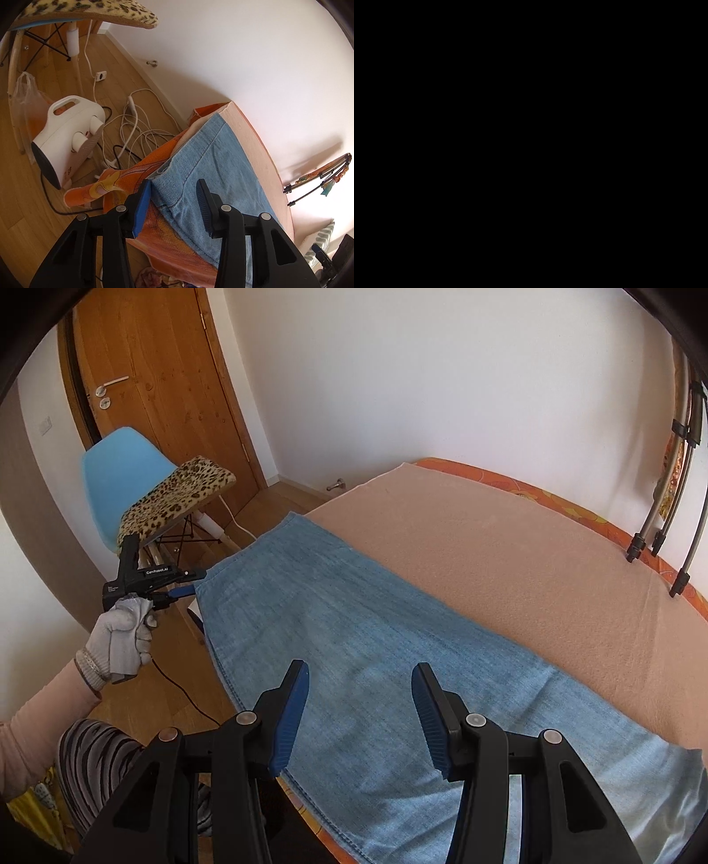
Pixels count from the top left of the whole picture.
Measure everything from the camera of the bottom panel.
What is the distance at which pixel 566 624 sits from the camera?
223 millimetres

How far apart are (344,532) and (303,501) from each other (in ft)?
3.077

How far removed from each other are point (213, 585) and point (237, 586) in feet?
0.147

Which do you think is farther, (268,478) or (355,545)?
(268,478)

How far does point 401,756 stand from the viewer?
17.7 centimetres

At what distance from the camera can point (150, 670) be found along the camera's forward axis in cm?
77.7

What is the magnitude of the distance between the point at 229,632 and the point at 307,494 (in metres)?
1.101

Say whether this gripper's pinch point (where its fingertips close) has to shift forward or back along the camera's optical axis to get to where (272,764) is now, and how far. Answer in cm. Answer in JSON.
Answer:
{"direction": "back", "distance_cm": 6.9}

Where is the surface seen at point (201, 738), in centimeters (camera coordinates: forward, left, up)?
(6.6, 4.7, -4.5)

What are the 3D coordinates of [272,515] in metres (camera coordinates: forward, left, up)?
(1.214, 0.388, 0.366)

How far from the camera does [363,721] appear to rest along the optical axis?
0.203 metres

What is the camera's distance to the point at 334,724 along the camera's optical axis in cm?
20.5

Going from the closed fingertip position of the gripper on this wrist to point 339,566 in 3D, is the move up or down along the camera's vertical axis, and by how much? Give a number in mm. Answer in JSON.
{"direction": "up", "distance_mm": 69}

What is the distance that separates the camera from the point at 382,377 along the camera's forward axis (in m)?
0.548

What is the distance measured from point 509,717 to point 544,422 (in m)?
0.486

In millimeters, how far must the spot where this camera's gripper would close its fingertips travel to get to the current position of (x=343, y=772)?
109

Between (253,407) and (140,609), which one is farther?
(253,407)

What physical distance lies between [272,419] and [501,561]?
1.274 m

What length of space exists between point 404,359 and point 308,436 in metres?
0.621

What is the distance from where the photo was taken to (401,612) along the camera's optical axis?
275mm

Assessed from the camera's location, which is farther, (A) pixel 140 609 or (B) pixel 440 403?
(B) pixel 440 403

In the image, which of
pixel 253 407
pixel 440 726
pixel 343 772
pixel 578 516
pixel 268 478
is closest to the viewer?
pixel 440 726

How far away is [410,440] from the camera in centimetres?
63.5

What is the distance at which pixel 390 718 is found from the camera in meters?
0.200

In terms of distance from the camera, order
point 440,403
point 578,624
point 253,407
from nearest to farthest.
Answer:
point 578,624
point 440,403
point 253,407

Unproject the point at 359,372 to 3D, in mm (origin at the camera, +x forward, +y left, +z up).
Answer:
(584, -14, 615)

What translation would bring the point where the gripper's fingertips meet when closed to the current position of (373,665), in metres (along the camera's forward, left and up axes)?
(0.111, -0.016, -0.027)
